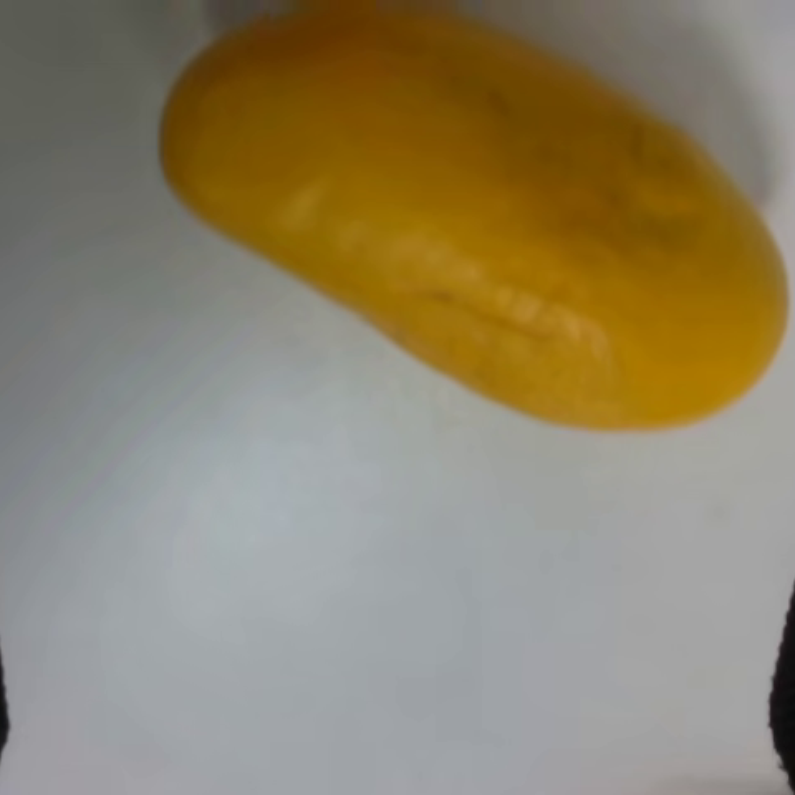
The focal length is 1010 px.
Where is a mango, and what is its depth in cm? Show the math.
Position in the image: (476, 234)
Edge pixels: (221, 41), (760, 375)
Apparent span = sqrt((760 - 221)^2 + (375 - 41)^2) = 634 px
True span ≈ 11.4 cm
Distance from the camera = focal length * true span / apparent span = 1010 * 11.4 / 634 = 18.2 cm
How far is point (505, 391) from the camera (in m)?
0.19
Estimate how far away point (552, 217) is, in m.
0.17
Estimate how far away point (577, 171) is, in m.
0.17
